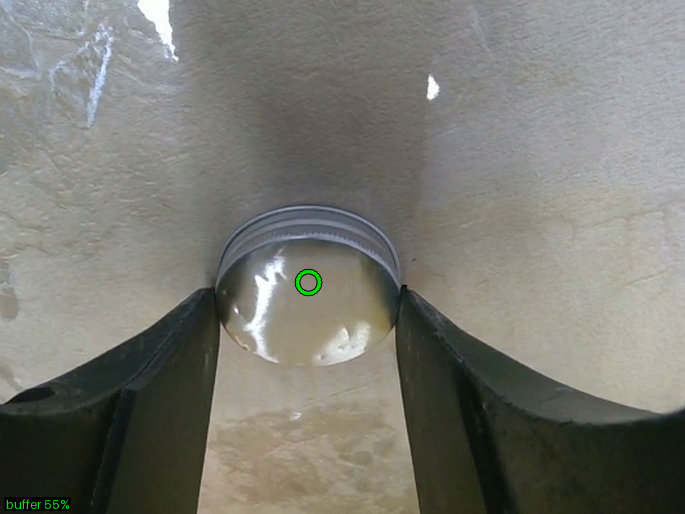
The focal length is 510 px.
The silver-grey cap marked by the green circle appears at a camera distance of 13.8 cm.
